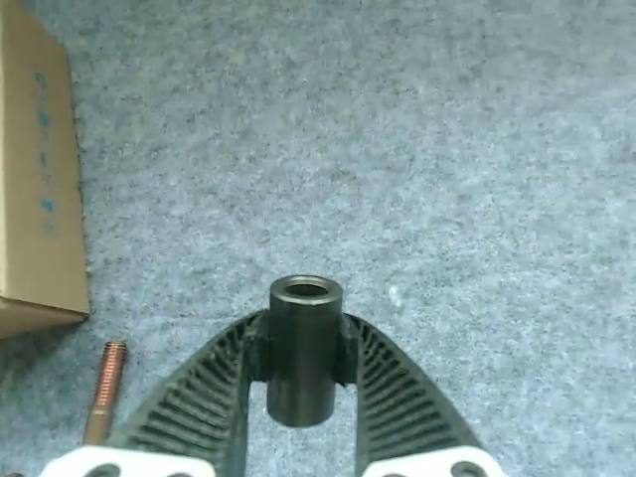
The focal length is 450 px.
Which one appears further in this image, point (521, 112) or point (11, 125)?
point (521, 112)

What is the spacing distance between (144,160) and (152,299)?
0.073 m

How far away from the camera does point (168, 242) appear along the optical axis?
8.56 inches

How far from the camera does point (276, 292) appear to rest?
0.375 feet

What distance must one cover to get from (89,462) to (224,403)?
0.025 meters

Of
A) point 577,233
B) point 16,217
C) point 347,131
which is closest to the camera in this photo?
point 16,217

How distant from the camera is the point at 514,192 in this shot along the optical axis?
20.9 cm

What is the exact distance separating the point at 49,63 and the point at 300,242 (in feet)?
0.519

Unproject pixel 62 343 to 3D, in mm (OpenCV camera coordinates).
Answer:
(-124, 49, 209)

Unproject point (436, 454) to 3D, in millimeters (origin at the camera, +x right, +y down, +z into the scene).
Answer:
(18, 36, 75)

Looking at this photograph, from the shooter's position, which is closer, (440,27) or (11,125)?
(11,125)

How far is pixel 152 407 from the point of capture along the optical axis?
0.278 feet

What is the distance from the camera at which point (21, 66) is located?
20.3 cm

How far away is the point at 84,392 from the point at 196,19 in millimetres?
202

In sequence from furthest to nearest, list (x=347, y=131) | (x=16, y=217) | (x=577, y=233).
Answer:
(x=347, y=131) > (x=577, y=233) > (x=16, y=217)

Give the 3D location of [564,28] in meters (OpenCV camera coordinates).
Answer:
(0.121, -0.108, 0.231)

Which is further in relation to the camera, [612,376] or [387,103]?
[387,103]

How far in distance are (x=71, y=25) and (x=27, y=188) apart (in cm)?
12.8

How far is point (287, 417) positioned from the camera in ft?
0.392

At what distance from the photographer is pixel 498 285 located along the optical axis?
199 mm

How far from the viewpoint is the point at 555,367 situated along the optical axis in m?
0.187

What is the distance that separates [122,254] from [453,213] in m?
0.159

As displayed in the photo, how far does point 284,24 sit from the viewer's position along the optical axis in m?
0.246
